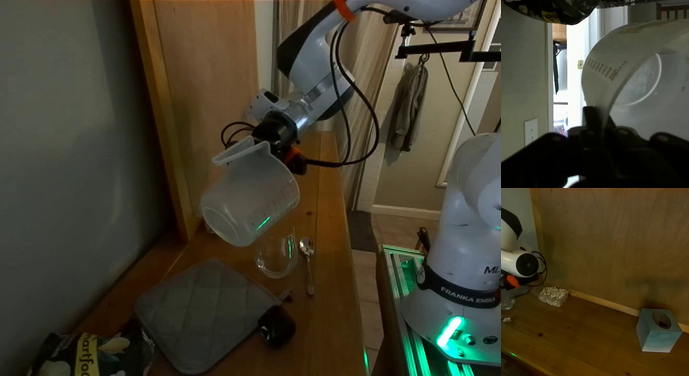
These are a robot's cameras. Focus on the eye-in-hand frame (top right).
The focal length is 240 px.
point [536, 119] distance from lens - 0.65 m
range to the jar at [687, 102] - 0.24 m
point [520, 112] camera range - 0.57 m
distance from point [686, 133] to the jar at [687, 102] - 0.03 m
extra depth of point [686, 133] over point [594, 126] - 0.10 m
